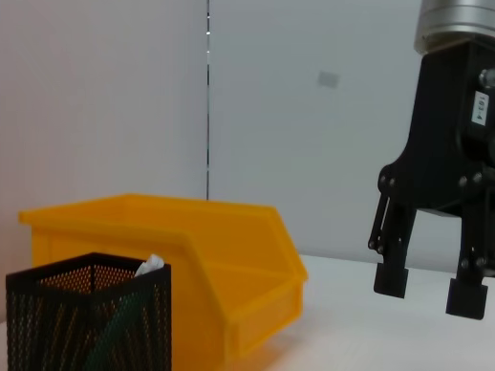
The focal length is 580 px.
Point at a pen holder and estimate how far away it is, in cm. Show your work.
Pixel: (90, 318)
Edge pixels: (7, 312), (170, 312)
Size in the image = 170 - 7 = 163 px
Physical size: about 9.6 cm
Distance from the camera = focal length * physical size / size in the image = 580 * 9.6 / 163 = 34.2 cm
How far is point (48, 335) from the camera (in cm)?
33.3
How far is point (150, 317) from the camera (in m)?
0.356
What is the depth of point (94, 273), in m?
0.407
